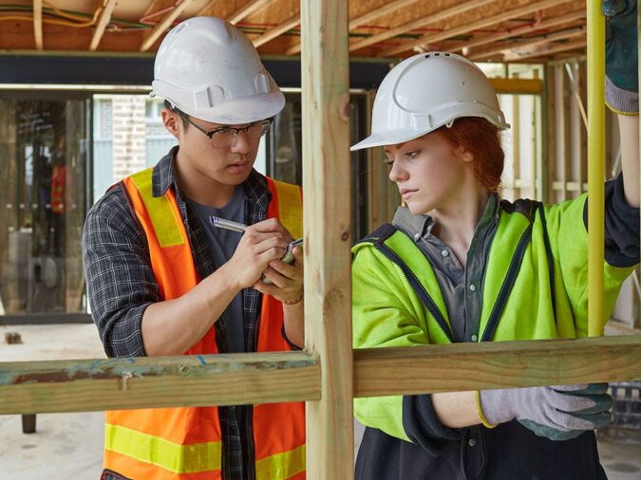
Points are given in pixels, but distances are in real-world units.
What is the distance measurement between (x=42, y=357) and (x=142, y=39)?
9.51ft

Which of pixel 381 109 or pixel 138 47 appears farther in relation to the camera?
pixel 138 47

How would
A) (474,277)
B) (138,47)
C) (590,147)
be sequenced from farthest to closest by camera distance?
(138,47), (474,277), (590,147)

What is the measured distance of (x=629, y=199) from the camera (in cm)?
138

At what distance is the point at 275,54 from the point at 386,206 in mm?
1792

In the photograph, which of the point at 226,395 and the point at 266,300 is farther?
the point at 266,300

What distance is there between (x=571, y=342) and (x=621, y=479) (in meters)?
3.45

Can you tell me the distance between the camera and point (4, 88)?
25.5ft

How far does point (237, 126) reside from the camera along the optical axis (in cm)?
175

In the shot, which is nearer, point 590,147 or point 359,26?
point 590,147

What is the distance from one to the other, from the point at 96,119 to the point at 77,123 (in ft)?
2.10

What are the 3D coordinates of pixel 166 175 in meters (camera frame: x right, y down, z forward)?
(-0.30, -0.12, 1.75)

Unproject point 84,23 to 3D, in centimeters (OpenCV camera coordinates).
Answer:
(-179, -165, 684)

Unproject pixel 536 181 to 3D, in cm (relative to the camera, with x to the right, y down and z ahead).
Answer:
(213, -58, 915)

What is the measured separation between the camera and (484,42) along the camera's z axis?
714 centimetres

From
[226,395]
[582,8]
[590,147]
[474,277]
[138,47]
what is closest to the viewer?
[226,395]

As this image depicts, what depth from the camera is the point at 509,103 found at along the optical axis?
976cm

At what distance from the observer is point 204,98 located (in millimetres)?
1758

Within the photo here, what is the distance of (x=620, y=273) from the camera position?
1.47 m

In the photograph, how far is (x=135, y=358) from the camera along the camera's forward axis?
1.02 metres

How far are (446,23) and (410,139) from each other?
5.34m

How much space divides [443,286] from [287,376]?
2.14 ft

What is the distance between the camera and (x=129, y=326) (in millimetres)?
1573
